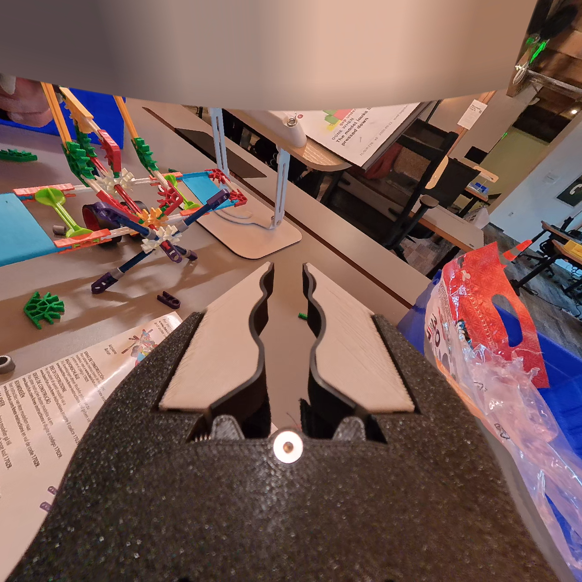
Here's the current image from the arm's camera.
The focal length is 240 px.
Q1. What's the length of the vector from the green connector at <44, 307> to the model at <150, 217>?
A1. approx 11 centimetres

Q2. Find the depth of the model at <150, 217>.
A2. The depth is 23 centimetres.

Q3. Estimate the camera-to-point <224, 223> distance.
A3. Approximately 40 centimetres.

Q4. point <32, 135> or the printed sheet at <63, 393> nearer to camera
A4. The printed sheet at <63, 393> is the nearer one.

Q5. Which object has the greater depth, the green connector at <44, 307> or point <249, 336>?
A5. The green connector at <44, 307> is more distant.

